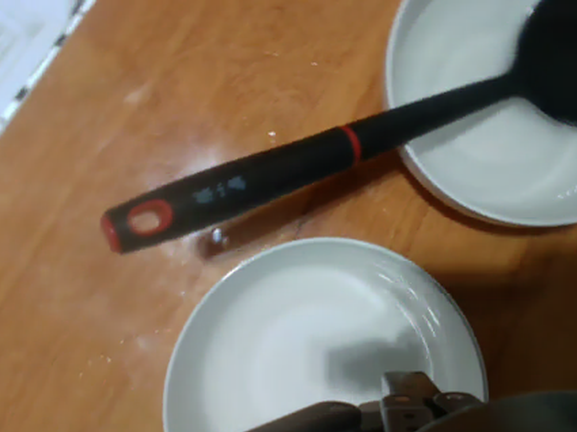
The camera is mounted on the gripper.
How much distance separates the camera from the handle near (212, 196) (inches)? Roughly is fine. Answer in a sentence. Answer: The handle near (212, 196) sits 11 in from the camera.
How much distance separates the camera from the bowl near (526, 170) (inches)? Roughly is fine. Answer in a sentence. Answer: The bowl near (526, 170) sits 16 in from the camera.
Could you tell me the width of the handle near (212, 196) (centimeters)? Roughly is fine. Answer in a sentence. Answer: Edge to edge, the handle near (212, 196) spans 2 cm.
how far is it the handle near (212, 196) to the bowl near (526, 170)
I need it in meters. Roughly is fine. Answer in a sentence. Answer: Taking depth into account, the handle near (212, 196) and the bowl near (526, 170) are 0.23 m apart.
